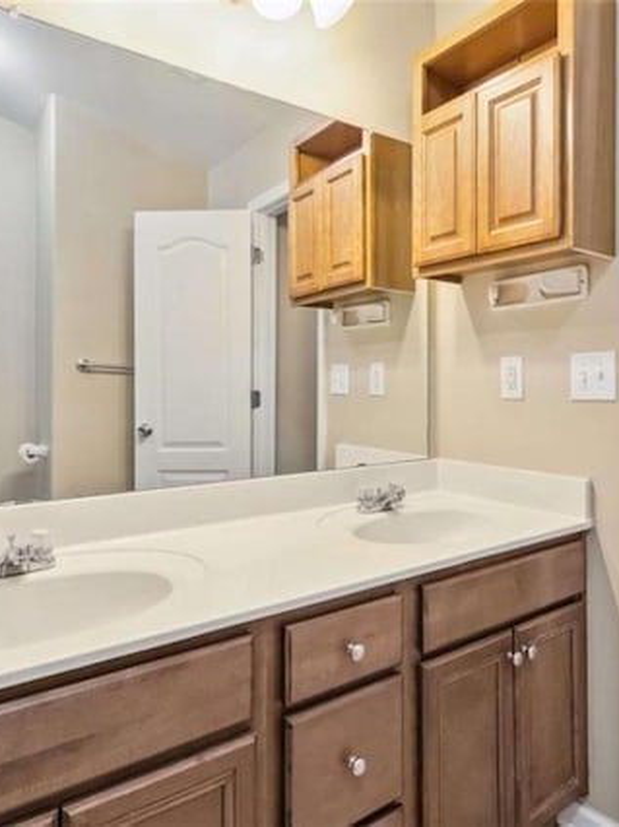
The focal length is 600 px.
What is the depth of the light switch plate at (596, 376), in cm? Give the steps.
Opposite edges: (593, 351), (593, 401)
Real span ~ 12.8 cm
Span in the image = 401 - 351 = 50 px
Depth = focal length * real span / span in the image = 600 * 12.8 / 50 = 153.6 cm
